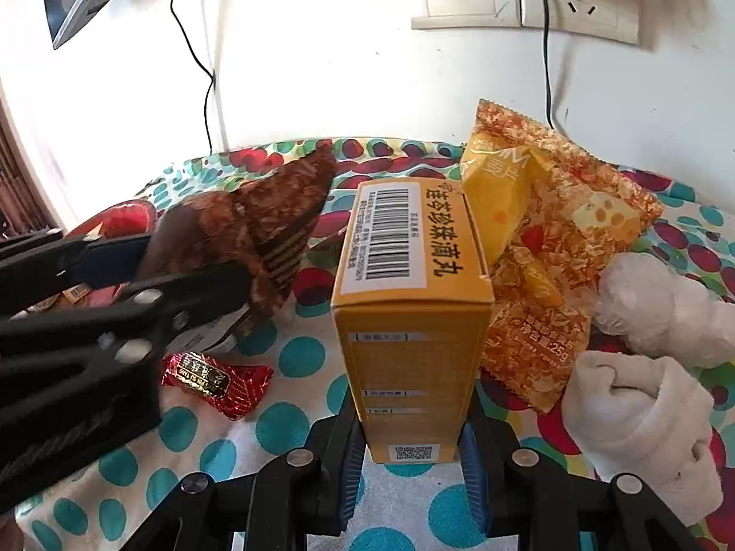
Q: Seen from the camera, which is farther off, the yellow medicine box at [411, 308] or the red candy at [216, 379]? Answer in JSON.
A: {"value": "red candy"}
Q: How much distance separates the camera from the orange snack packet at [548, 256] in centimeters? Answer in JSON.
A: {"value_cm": 15.2}
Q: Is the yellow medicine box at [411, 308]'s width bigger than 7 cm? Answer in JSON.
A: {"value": false}
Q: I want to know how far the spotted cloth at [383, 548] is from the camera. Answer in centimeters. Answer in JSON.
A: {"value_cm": 10.3}
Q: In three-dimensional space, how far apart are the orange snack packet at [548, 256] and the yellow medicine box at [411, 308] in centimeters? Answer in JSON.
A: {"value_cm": 11.2}
